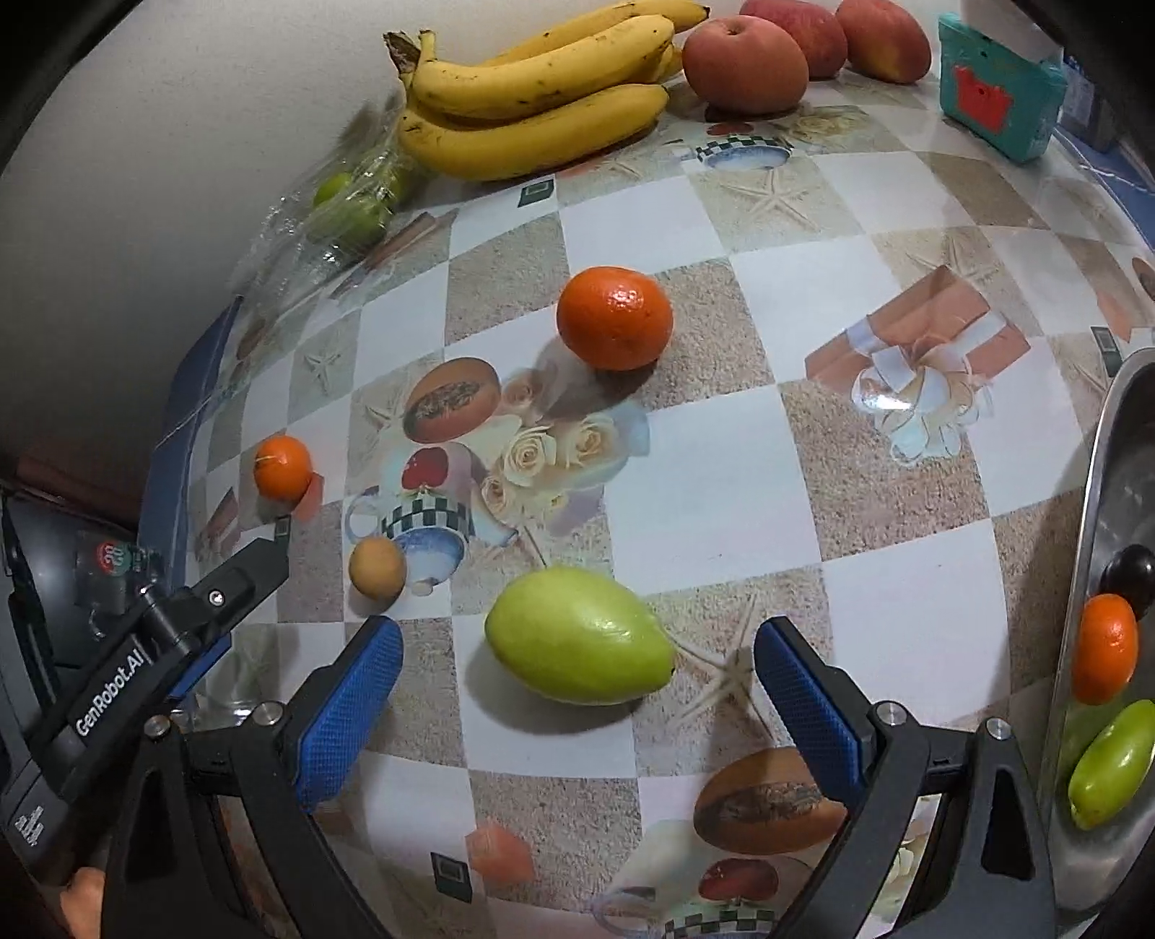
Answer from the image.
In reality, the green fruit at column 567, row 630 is 5 cm wide.
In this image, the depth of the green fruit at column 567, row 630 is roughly 11 cm.
